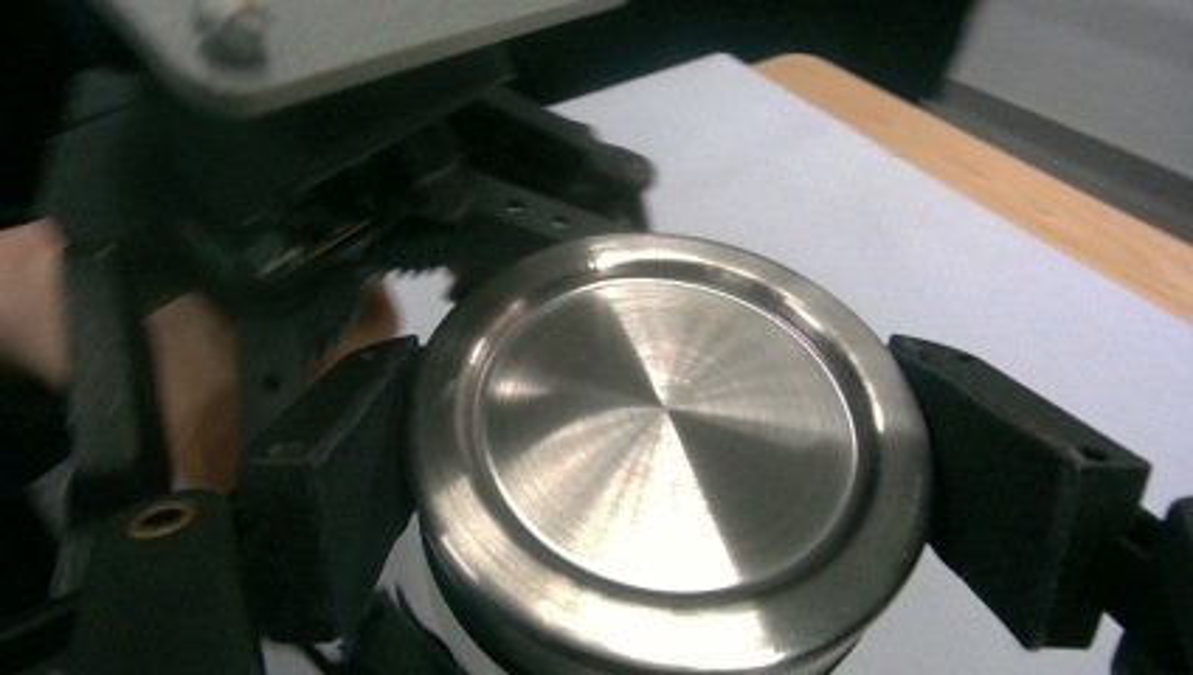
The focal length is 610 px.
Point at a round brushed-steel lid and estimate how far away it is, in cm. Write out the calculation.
Location: (668, 468)
Opposite edges: (415, 452), (927, 452)
Span in the image = 927 − 415 = 512 px
Real span ≈ 6.6 cm
Depth = focal length × real span ÷ span in the image = 610 × 6.6 ÷ 512 = 7.9 cm
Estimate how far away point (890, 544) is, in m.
0.074
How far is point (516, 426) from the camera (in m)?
0.079
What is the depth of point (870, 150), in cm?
43.6
